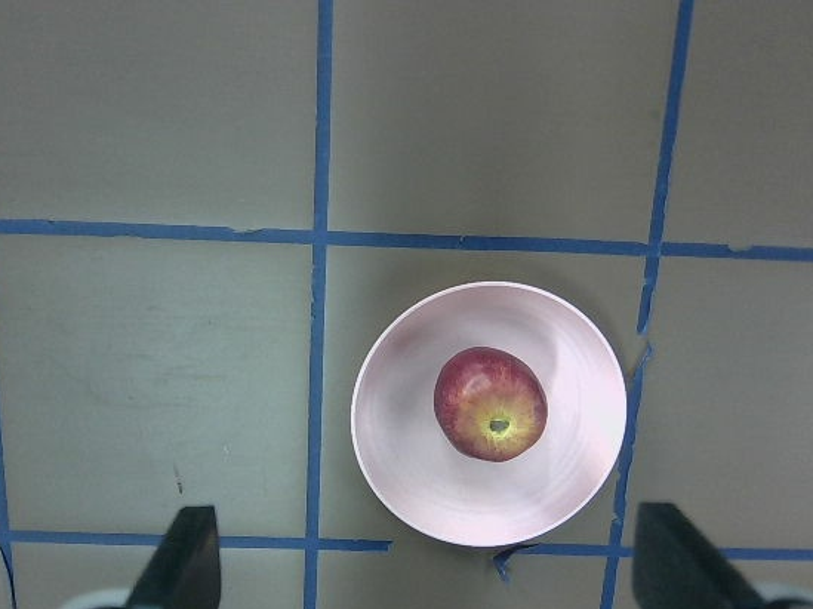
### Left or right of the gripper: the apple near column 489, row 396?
right

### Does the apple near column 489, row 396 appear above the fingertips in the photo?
yes

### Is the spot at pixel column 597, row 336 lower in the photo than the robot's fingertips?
no

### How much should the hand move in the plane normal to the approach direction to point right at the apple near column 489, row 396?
right 5.4 cm; down 4.5 cm

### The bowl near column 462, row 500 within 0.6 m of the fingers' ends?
yes

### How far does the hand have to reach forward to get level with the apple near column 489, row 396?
27.5 cm

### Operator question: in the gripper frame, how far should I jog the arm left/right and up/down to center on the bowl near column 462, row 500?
right 4.7 cm; down 14.4 cm

